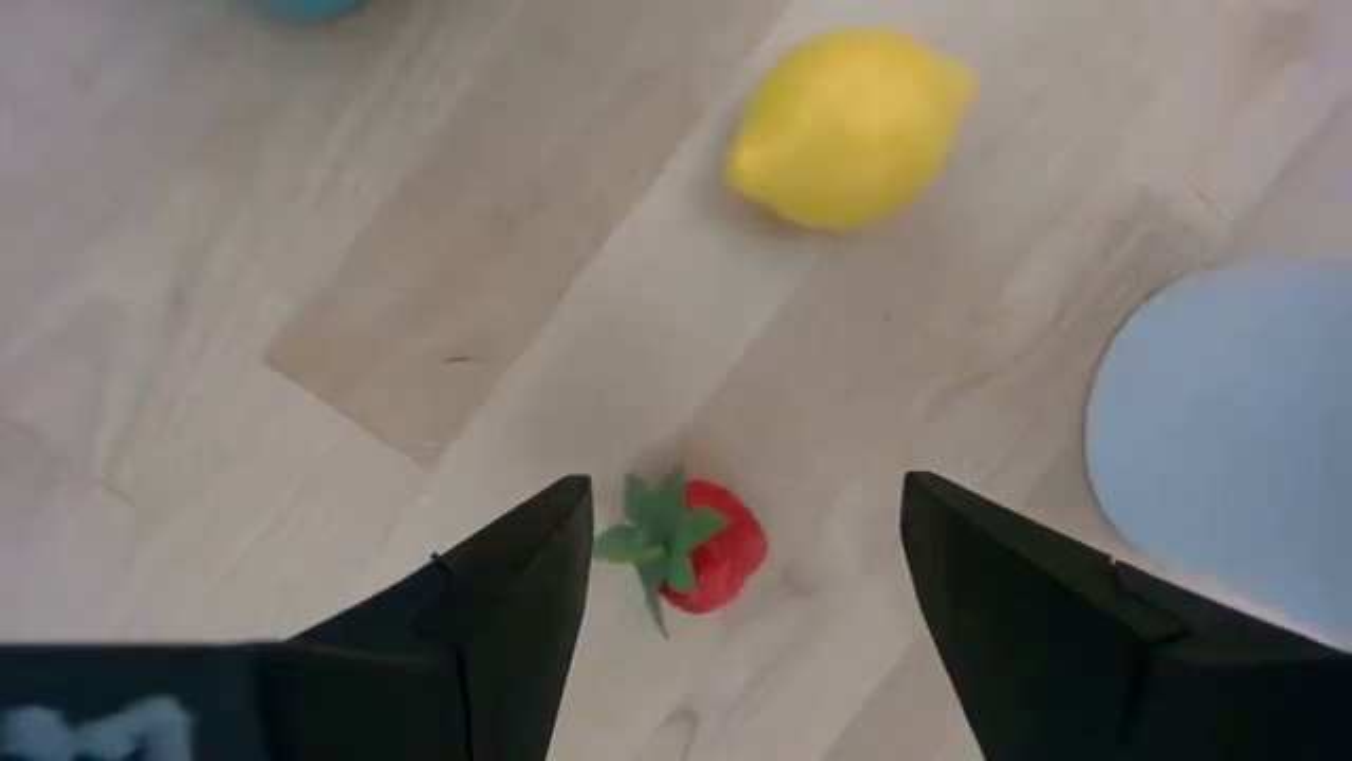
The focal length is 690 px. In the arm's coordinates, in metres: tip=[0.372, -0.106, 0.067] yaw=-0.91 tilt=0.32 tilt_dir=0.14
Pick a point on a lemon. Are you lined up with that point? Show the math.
Lemon: at (850, 127)
Where the gripper would land: (679, 427)
Gap right in the image ≈ 0.030 m
Gap up in the image ≈ 0.069 m
Image right, in the arm's axes = (cos(yaw), sin(yaw)) = (cos(-0.91), sin(-0.91)) = (0.614, -0.790)
Image up, in the arm's axes = (-sin(yaw), cos(yaw)) = (0.790, 0.614)
Move = gap right * image right + gap up * image up = 0.030 * (0.614, -0.790) + 0.069 * (0.790, 0.614) = (0.073, 0.019) m
Target = tip + move = (0.372, -0.106) + (0.073, 0.019) = (0.445, -0.087) m
Length of the move = sqrt(0.073^2 + 0.019^2) = 0.075 m
Lined up (within 0.02 m)? 0.075 >= 0.02, so no
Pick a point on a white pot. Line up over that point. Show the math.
White pot: at (1238, 442)
Where the gripper would land: (679, 427)
Gap right in the image ≈ 0.129 m
Gap up in the image ≈ 0.000 m
Image right, in the arm's axes = (cos(yaw), sin(yaw)) = (cos(-0.91), sin(-0.91)) = (0.614, -0.790)
Image up, in the arm's axes = (-sin(yaw), cos(yaw)) = (0.790, 0.614)
Move = gap right * image right + gap up * image up = 0.129 * (0.614, -0.790) + 0.000 * (0.790, 0.614) = (0.079, -0.102) m
Target = tip + move = (0.372, -0.106) + (0.079, -0.102) = (0.451, -0.208) m
Length of the move = sqrt(0.079^2 + (-0.102)^2) = 0.129 m
Lined up to begin with (within 0.02 m)? 0.129 >= 0.02, so no
